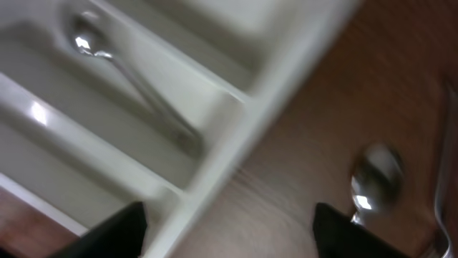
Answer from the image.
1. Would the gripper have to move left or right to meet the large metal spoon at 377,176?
right
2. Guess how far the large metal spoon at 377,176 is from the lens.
22.3 cm
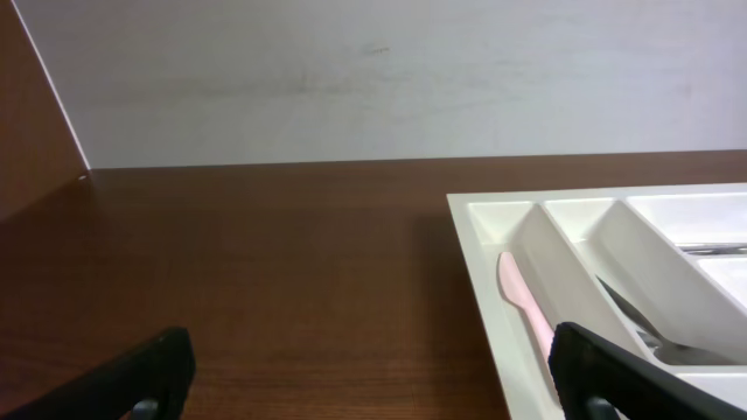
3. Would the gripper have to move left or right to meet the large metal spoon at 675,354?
right
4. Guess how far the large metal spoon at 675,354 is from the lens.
27.3 cm
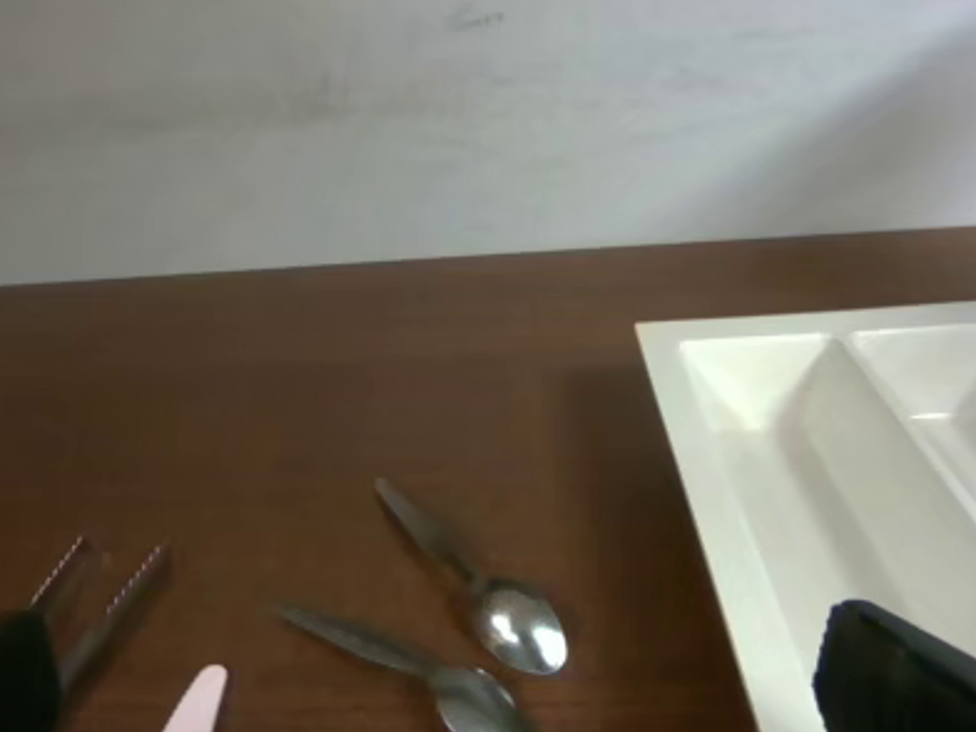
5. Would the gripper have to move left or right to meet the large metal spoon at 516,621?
right
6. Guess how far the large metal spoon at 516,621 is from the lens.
29.6 cm
